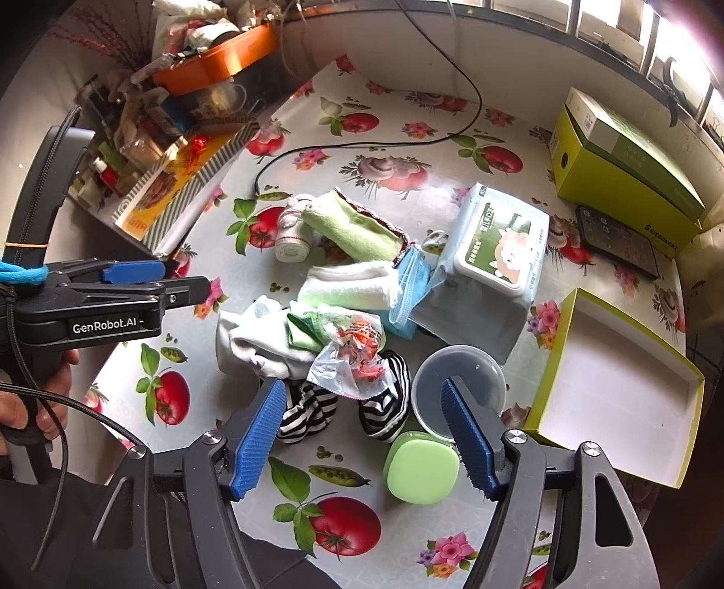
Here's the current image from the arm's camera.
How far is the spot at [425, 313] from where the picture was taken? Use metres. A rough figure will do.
~0.24 metres

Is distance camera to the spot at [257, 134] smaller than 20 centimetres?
nope

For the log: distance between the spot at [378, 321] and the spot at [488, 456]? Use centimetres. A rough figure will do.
~16 centimetres

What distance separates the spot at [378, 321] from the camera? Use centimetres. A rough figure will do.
~22 centimetres

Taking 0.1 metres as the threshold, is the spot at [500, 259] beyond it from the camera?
yep

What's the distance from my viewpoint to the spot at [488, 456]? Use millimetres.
~71 millimetres

